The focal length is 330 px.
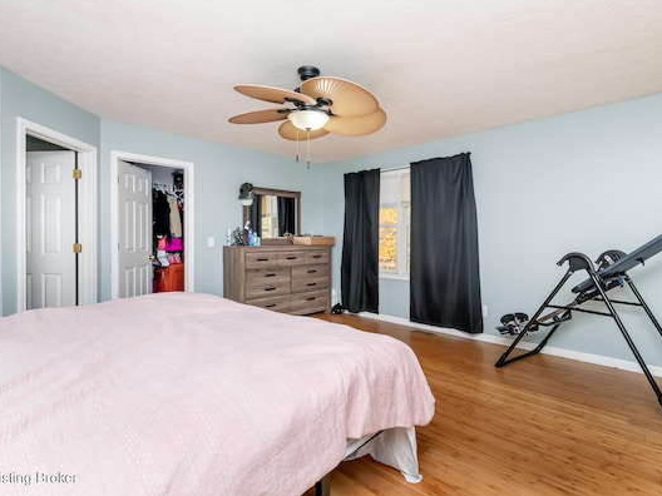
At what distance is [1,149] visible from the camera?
7.85 feet

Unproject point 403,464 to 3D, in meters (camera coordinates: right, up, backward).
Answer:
(0.36, -1.05, -1.61)

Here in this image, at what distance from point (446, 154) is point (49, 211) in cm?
420

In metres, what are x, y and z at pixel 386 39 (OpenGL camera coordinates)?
(0.34, 1.24, -1.96)

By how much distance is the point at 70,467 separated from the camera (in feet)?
2.34

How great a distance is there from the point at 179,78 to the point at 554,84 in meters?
2.85

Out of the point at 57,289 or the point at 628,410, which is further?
the point at 57,289

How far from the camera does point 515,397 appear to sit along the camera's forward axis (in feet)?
7.74

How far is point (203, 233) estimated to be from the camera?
413 cm

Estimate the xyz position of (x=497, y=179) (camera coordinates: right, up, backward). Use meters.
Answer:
(1.83, 0.75, -3.57)

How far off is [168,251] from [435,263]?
12.6 ft

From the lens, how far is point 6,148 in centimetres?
244

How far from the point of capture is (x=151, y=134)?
147 inches

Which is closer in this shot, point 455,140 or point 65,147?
point 65,147

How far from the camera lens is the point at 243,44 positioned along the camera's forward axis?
205 cm

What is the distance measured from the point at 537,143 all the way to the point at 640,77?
0.97 m

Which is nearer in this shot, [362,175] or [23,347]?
[23,347]

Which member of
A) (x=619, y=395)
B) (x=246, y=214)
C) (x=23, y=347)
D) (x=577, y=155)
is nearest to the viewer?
(x=23, y=347)

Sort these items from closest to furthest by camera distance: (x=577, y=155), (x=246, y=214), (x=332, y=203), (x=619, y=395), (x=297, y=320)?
(x=297, y=320), (x=619, y=395), (x=577, y=155), (x=246, y=214), (x=332, y=203)

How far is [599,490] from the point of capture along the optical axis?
1474 millimetres

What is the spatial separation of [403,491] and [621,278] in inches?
85.9

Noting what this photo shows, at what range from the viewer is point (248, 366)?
1188mm

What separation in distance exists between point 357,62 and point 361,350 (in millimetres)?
1844
